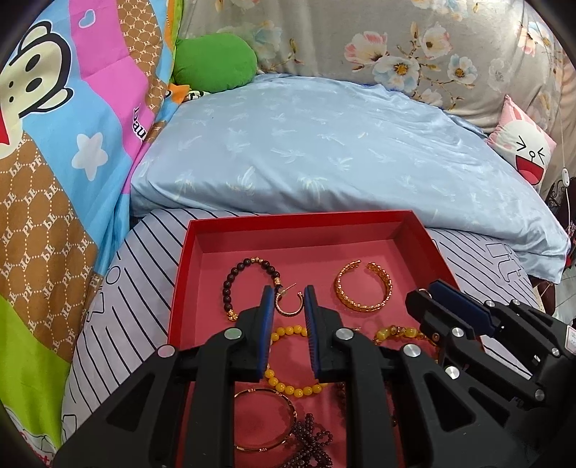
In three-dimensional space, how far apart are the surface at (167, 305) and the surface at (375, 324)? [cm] Roughly 20.0 cm
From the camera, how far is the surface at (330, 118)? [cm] Roughly 44.8 cm
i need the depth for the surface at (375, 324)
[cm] Roughly 18.3 cm
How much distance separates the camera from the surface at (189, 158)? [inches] Roughly 11.6 in
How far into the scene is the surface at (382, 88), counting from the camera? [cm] Roughly 73.2 cm
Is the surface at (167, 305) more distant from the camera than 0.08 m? Yes
